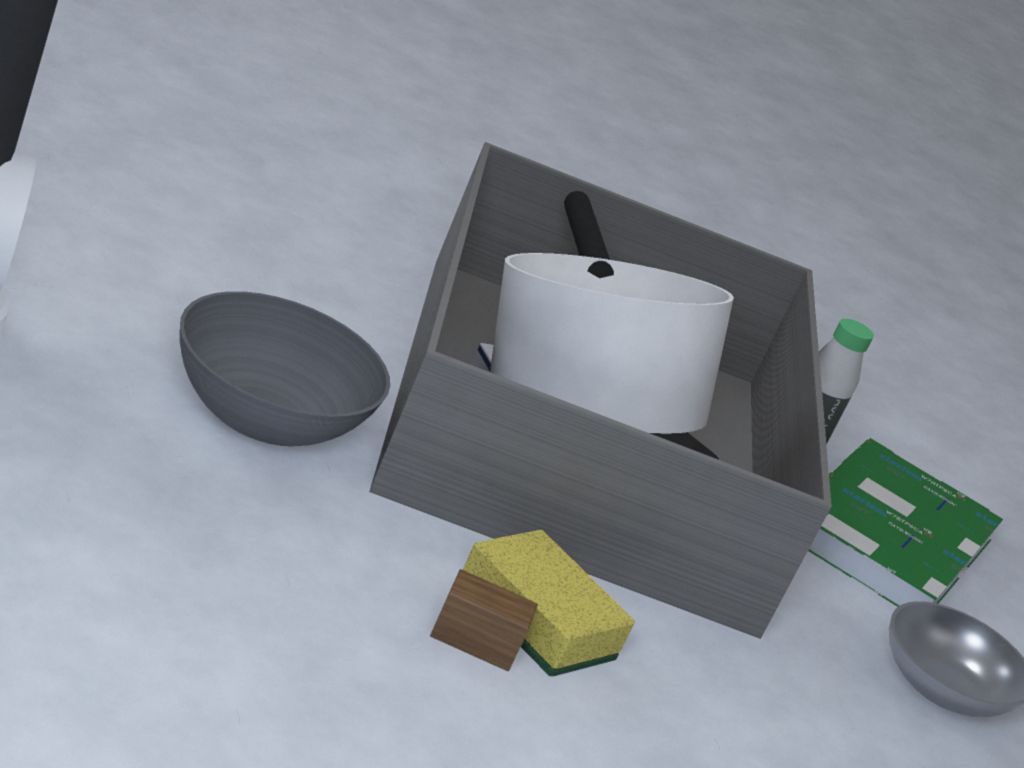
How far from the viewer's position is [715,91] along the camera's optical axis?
8.421 feet

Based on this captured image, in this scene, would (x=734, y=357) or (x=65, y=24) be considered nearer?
(x=734, y=357)

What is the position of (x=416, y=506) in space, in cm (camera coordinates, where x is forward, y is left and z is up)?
(155.4, 6.7, -8.6)

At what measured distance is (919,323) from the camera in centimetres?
219.6

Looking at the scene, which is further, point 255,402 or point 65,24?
point 65,24

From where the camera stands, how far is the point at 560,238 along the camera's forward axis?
188.1 cm

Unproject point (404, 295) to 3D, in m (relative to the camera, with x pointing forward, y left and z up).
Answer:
(1.830, 0.089, 0.074)

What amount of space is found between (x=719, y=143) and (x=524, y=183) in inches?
24.02

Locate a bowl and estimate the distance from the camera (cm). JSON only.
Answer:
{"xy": [956, 660], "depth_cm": 164.4}

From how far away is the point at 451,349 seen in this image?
1773 millimetres

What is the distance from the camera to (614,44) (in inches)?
101.39

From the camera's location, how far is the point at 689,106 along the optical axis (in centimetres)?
248.9

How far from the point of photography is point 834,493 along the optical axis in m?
1.76

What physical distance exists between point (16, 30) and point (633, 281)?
20.57 inches

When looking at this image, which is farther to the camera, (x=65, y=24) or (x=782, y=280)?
(x=65, y=24)

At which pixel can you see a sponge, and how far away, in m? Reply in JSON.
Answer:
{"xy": [562, 598], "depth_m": 1.462}

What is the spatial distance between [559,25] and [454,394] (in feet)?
3.73

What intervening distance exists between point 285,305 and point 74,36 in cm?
53.4

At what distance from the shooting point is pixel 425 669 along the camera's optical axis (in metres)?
1.40
